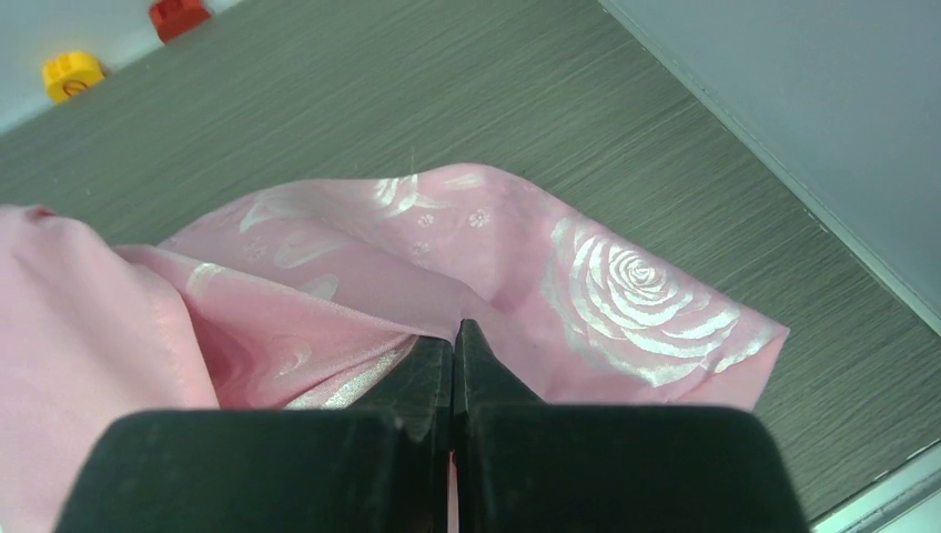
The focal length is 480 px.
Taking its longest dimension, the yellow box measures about 6.0cm.
